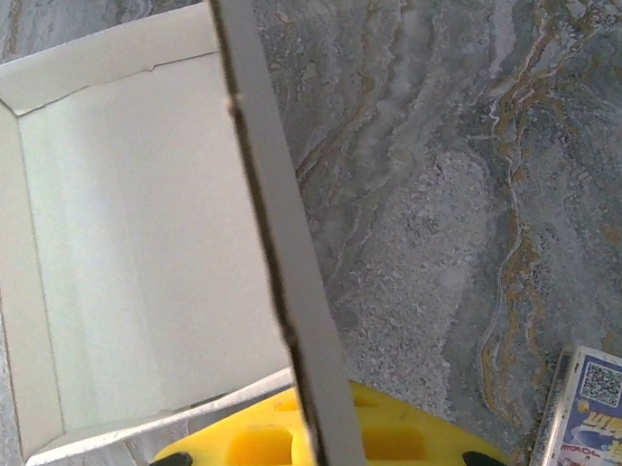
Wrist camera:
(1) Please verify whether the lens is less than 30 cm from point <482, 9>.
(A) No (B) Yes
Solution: (B) Yes
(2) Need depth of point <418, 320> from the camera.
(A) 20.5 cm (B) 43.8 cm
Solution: (A) 20.5 cm
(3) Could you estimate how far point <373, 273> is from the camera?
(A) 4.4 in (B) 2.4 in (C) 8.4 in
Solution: (C) 8.4 in
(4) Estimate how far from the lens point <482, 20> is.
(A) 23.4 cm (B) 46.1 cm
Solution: (A) 23.4 cm
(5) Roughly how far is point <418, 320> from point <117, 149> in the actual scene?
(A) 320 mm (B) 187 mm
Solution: (B) 187 mm
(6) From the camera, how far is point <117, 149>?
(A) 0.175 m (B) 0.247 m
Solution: (B) 0.247 m
